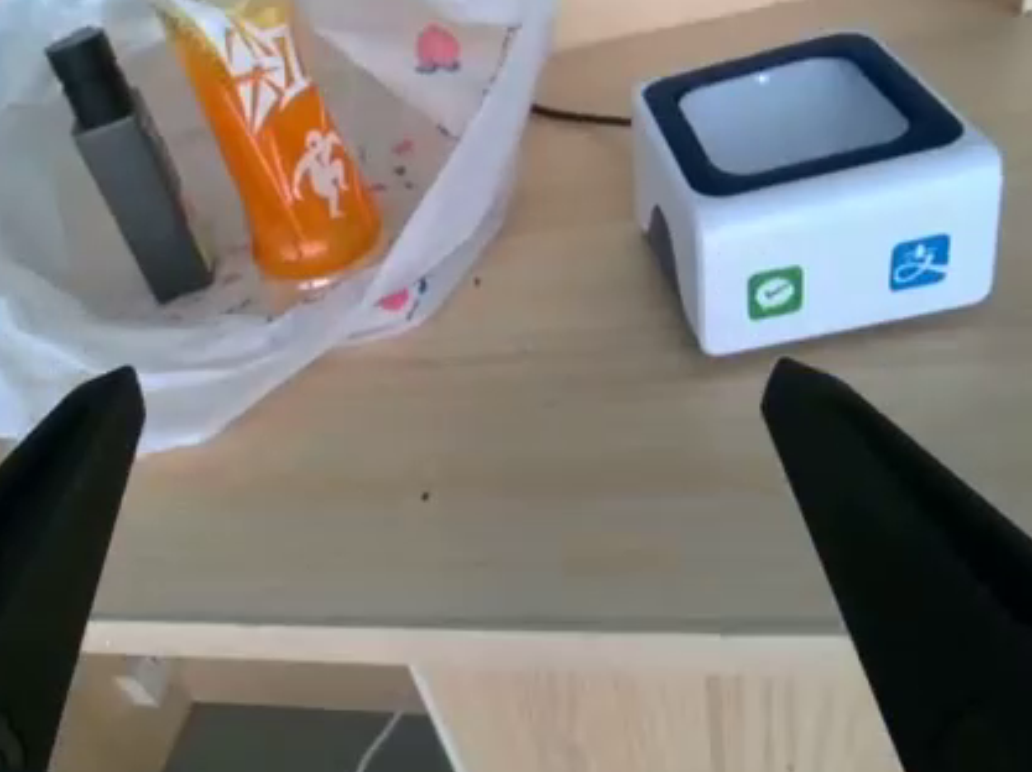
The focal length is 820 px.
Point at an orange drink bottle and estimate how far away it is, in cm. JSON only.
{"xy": [270, 127], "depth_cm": 35.5}
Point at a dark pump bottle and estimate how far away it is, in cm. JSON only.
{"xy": [120, 179], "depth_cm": 42.4}
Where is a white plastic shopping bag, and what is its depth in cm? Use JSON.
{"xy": [35, 350], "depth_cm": 35.7}
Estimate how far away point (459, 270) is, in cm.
38.2
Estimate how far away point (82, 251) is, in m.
0.46
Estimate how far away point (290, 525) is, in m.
0.31
